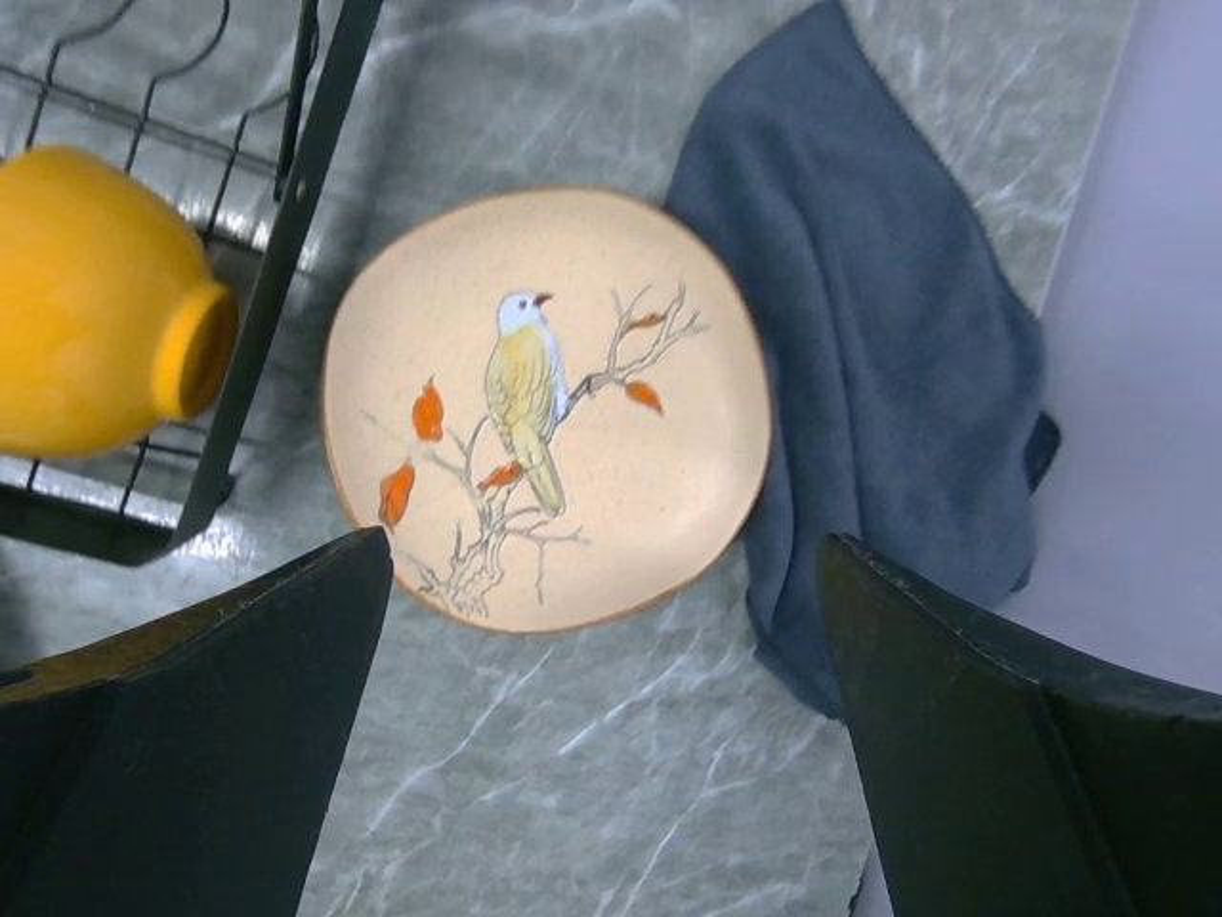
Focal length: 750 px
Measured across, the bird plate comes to 19.8 centimeters.
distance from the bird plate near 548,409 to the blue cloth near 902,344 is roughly 18.7 centimeters
